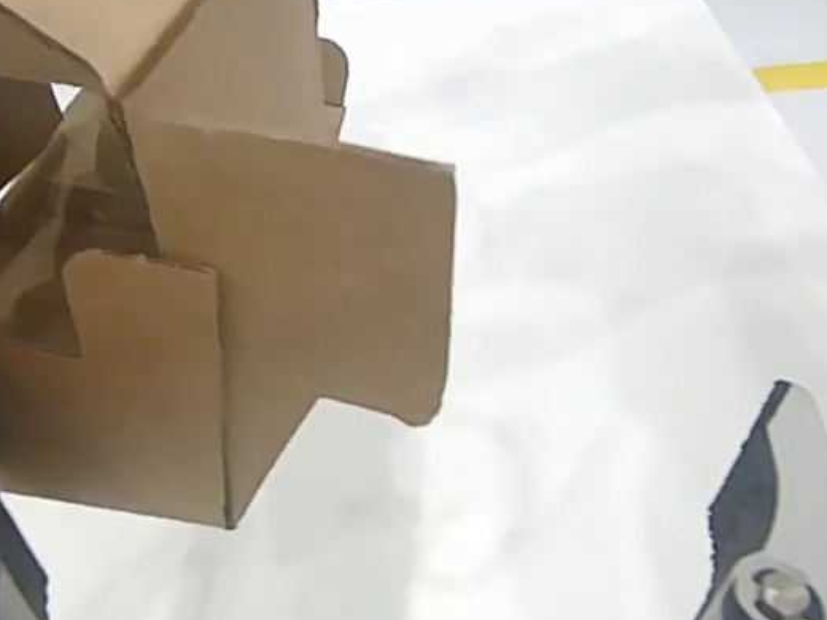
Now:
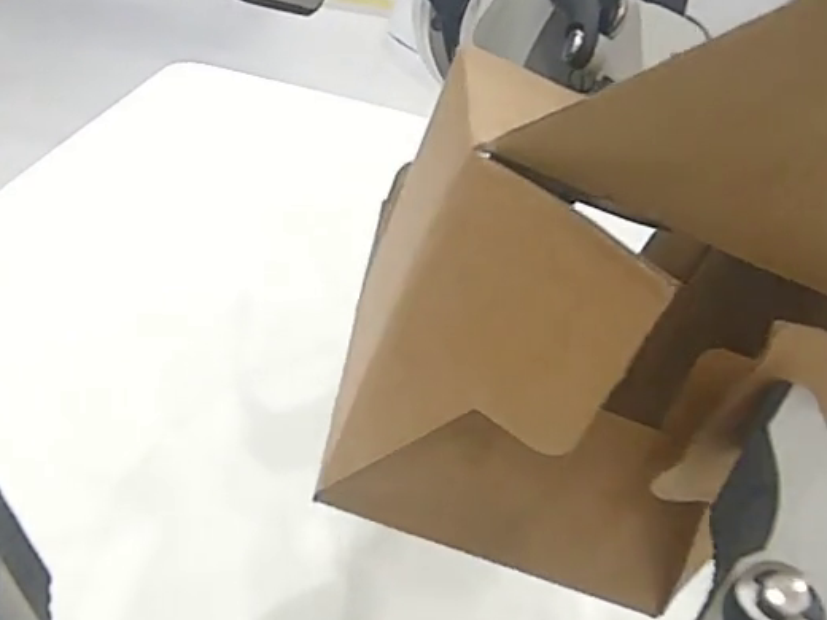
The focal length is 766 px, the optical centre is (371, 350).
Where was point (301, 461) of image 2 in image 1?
hidden
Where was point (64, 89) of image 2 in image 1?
out of view
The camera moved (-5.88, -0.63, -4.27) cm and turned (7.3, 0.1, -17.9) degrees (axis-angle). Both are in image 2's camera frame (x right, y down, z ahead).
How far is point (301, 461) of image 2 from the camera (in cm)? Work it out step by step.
Match in image 1: hidden, so can't triangulate
Depth by eye ≈ 37.5 cm
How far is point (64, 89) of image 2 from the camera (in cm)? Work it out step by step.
Match in image 1: out of view, so can't triangulate
Depth by eye ≈ 207.4 cm
